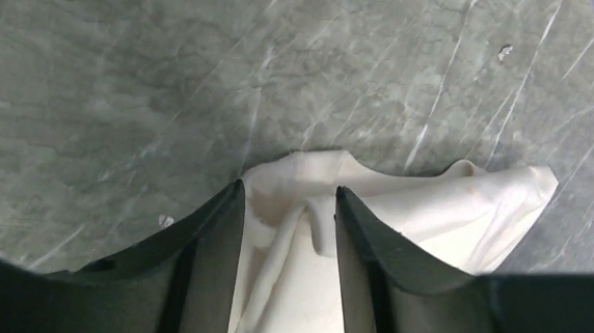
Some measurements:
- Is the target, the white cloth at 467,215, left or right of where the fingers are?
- Right.
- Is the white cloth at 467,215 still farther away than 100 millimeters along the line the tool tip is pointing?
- Nope.
